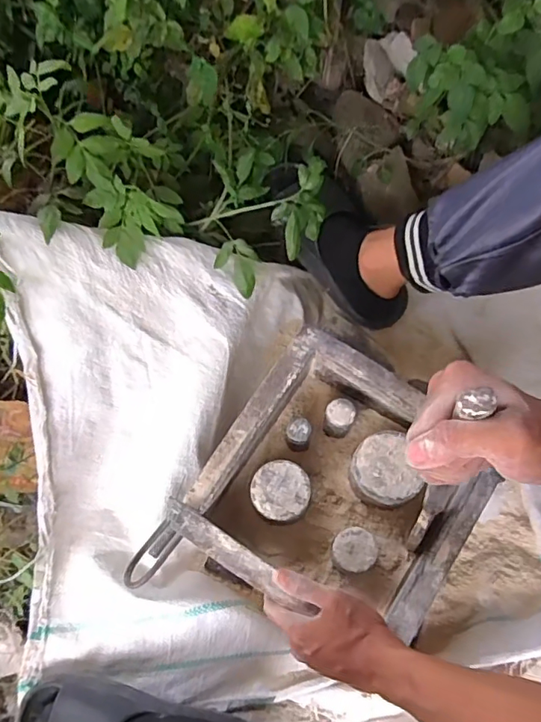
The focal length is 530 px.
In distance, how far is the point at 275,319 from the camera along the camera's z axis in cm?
68.1

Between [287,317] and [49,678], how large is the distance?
19.31 inches

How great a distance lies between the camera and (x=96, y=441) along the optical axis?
57.5 centimetres

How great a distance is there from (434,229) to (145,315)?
31.2 centimetres

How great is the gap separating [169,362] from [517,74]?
18.41 inches

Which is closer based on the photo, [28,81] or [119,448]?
[28,81]

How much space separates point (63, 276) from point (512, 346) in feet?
1.786

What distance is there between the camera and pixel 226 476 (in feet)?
1.638

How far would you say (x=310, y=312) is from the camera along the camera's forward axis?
0.713 meters

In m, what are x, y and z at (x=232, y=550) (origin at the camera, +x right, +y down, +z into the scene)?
(-0.035, 0.176, 0.468)

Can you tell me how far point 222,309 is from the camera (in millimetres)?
612

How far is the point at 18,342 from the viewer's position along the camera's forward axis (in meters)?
0.541

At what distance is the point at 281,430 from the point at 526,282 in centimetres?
29.0

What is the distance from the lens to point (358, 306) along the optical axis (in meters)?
0.705

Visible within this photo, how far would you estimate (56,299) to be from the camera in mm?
548

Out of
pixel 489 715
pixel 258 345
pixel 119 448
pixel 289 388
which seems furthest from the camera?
pixel 258 345

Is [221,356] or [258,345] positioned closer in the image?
[221,356]

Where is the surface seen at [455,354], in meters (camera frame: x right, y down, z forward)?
(0.246, -0.005, 0.695)

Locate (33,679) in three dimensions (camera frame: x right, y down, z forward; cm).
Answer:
(-24.9, 33.7, 53.0)

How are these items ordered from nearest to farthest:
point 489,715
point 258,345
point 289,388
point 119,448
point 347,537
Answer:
point 489,715 → point 347,537 → point 289,388 → point 119,448 → point 258,345

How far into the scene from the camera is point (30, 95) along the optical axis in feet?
1.670

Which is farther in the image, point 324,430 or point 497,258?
point 324,430

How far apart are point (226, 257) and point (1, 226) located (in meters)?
0.213
